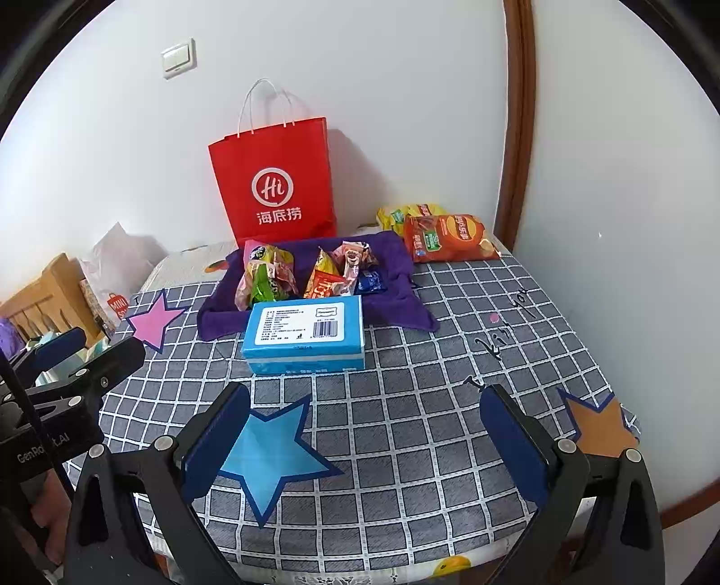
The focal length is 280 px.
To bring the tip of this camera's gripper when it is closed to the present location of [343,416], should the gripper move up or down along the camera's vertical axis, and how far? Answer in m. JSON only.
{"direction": "down", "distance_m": 0.093}

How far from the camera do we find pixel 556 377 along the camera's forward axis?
314 millimetres

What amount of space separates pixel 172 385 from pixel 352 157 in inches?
23.01

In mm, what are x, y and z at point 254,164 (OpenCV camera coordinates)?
(-208, -266, 444)

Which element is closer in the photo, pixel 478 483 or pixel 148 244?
pixel 478 483

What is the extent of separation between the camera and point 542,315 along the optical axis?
1.343ft

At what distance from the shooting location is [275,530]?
0.663ft

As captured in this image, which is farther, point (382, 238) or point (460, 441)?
point (382, 238)

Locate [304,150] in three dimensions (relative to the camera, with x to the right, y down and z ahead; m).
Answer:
(-0.112, -0.285, 0.442)

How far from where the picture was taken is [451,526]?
0.203 meters

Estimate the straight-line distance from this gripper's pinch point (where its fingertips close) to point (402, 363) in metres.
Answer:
0.242

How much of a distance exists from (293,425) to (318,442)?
40mm

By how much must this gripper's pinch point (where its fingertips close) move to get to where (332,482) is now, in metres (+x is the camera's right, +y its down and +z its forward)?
(-0.035, 0.148, 0.118)

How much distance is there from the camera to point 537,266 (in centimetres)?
62.8

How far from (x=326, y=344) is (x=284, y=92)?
0.533 m

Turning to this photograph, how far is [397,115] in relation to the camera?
1.695 feet

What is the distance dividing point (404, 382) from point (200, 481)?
0.983 feet

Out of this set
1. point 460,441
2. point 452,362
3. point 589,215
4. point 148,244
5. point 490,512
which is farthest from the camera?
point 148,244

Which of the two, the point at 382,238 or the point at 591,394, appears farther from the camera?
the point at 382,238

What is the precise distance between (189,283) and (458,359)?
0.555 metres

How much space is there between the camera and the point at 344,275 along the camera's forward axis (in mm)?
469

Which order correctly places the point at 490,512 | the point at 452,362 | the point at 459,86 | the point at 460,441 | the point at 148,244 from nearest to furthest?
1. the point at 490,512
2. the point at 460,441
3. the point at 452,362
4. the point at 459,86
5. the point at 148,244

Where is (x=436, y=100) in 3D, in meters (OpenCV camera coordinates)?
(0.164, -0.474, 0.495)

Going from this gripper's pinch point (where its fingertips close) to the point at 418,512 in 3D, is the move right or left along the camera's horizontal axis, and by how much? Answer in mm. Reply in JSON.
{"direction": "right", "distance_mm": 52}

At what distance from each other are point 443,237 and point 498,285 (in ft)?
0.462

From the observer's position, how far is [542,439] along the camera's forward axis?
67mm

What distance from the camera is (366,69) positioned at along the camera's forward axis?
0.433 meters
